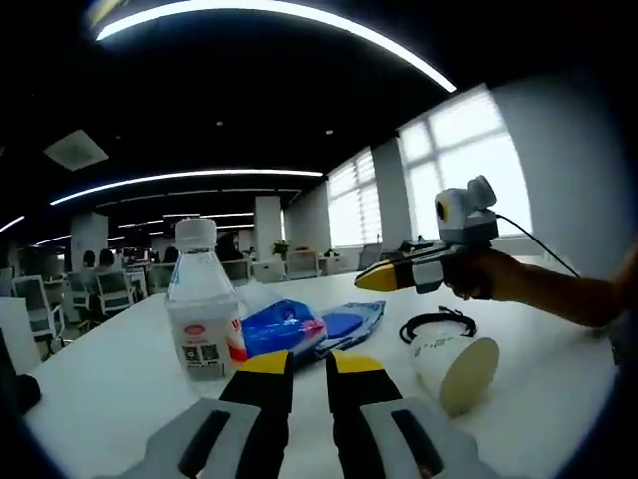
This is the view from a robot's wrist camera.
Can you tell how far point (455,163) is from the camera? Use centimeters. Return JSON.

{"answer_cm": 225.8}

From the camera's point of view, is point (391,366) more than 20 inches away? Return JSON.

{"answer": false}

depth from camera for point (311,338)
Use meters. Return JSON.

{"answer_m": 0.250}

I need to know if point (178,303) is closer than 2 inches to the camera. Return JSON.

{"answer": false}

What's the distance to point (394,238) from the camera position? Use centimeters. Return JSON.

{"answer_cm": 339.9}

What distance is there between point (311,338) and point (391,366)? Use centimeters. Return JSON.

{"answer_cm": 11.0}

